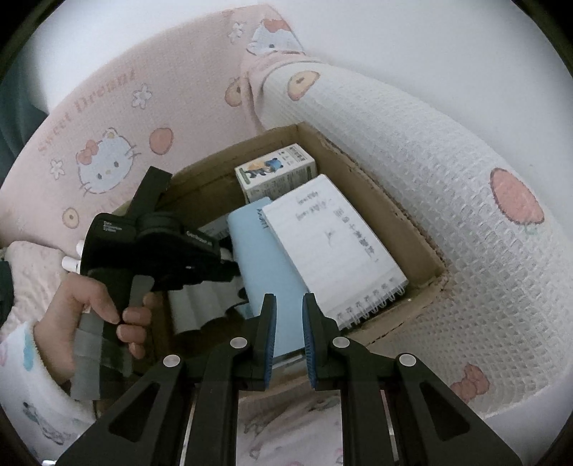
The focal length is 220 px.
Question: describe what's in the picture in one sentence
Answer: A hand holds a black and grey device by an open cardboard box containing a small carton and flat white and light blue items, with pink and white patterned fabric around it and dark gripper fingers in the foreground.

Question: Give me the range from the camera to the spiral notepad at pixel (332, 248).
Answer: 0.179 m

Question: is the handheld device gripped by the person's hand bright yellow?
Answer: No, it's black and grey.

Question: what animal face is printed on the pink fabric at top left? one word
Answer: Cat

